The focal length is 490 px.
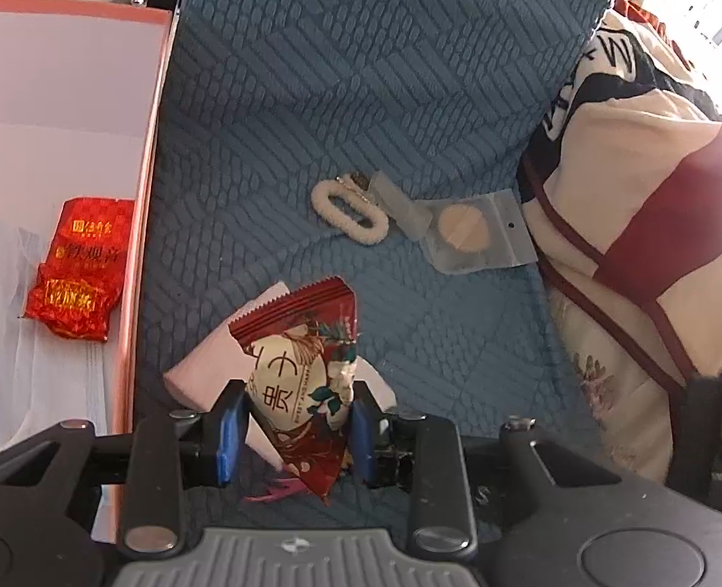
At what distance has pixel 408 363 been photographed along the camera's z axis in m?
0.357

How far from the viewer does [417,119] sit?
0.422m

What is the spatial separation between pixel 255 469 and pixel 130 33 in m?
0.296

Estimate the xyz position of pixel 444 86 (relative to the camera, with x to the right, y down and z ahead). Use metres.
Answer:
(0.073, -0.173, 0.396)

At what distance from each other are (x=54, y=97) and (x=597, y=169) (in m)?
0.458

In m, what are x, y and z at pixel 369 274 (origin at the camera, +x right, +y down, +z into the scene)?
(0.007, -0.015, 0.392)

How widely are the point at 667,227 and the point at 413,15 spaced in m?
0.263

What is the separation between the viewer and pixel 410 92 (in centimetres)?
39.3

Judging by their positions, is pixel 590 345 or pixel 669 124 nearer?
pixel 669 124

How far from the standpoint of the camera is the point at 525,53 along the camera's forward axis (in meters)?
0.393

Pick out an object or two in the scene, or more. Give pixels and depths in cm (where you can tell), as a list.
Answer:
- striped quilt (675, 258): 34.6 cm
- orange box (142, 180): 19.9 cm
- fuzzy white ring (350, 207)
- blue textured bedspread (364, 114): 40.6 cm

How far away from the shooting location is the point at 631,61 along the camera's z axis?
1.352 ft

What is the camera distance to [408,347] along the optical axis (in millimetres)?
366

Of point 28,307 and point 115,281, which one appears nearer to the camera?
point 28,307

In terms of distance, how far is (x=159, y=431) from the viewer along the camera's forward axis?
0.091 metres

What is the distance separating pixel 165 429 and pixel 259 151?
33.7cm

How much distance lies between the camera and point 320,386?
0.449 feet

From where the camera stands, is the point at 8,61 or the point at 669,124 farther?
the point at 669,124
